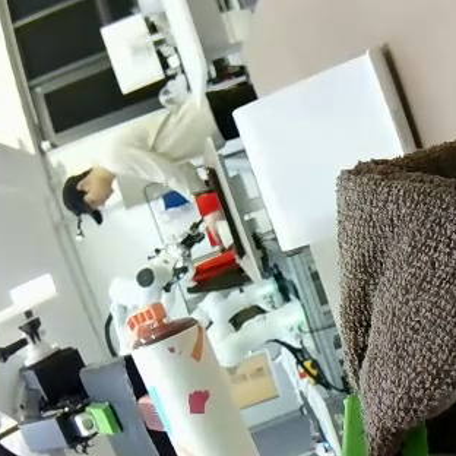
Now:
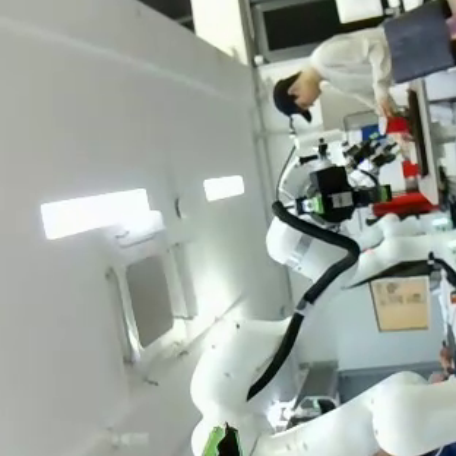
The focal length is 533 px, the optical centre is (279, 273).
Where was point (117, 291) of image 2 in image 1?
out of view
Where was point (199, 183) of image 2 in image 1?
[6, 295]
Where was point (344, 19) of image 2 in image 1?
[125, 90]
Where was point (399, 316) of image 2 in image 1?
[248, 392]
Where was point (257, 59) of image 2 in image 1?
[45, 145]
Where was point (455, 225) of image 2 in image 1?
[284, 298]
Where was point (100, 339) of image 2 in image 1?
out of view
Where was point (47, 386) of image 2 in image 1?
out of view
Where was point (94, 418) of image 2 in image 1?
out of view
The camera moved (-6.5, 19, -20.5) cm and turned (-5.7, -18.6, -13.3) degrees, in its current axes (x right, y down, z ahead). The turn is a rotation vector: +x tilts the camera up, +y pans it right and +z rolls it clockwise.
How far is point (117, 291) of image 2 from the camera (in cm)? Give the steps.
Same point in image 1: out of view, so can't triangulate
Depth ≈ 285.1 cm
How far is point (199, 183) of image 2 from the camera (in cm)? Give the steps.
Same point in image 1: (6, 295)
Lens distortion: too large to triangulate
Depth ≈ 414.0 cm
